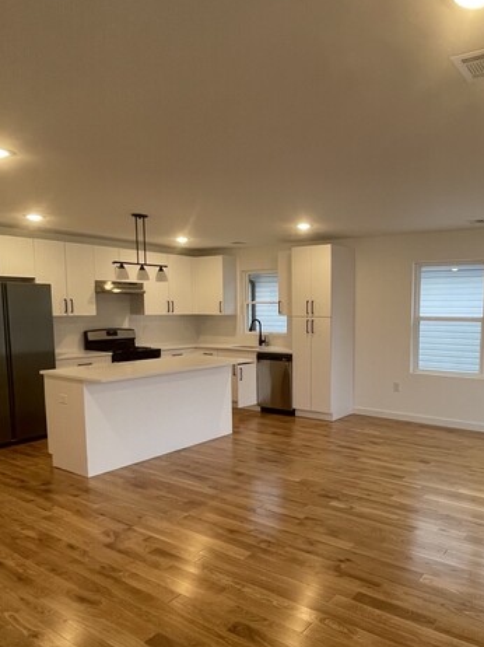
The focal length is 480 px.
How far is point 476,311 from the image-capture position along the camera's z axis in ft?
18.3

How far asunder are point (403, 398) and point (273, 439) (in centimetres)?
193

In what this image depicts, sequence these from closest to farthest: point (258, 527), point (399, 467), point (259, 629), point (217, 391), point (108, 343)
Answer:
point (259, 629)
point (258, 527)
point (399, 467)
point (217, 391)
point (108, 343)

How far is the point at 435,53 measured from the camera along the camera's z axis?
1810 mm

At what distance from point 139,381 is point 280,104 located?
317 cm

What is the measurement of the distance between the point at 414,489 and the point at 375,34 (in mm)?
3276

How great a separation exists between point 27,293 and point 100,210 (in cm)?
145

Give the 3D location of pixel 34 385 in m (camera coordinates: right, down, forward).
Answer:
(-2.25, 0.75, 5.85)

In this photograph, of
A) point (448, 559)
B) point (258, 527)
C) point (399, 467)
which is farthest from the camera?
point (399, 467)

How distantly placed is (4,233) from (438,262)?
16.9ft

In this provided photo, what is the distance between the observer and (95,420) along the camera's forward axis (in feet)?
14.7

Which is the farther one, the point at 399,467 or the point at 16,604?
the point at 399,467

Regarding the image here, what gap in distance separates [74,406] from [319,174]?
9.39ft

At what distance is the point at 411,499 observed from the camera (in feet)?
11.6

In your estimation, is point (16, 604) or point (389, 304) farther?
point (389, 304)

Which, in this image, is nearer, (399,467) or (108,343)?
(399,467)

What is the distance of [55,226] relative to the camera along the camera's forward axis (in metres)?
6.21

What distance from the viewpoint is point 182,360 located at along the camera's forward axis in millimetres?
5523

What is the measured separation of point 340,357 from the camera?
6.41 metres

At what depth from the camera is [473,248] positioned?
5.53 m

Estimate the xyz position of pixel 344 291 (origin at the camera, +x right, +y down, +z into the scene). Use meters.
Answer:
(1.44, -0.39, 6.47)

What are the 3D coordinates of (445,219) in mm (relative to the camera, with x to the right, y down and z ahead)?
(2194, -1087, 4996)

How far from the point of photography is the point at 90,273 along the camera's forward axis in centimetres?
681
